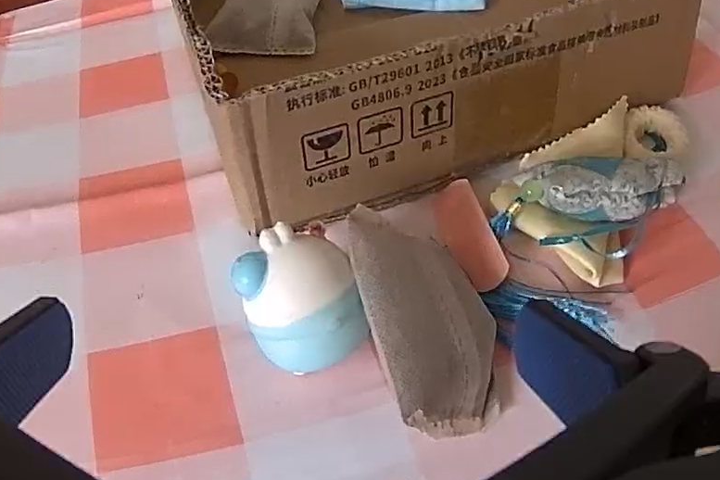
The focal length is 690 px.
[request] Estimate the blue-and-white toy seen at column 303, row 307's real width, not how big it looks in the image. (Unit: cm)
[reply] 4.0 cm
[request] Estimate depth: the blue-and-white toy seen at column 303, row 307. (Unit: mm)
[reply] 227 mm
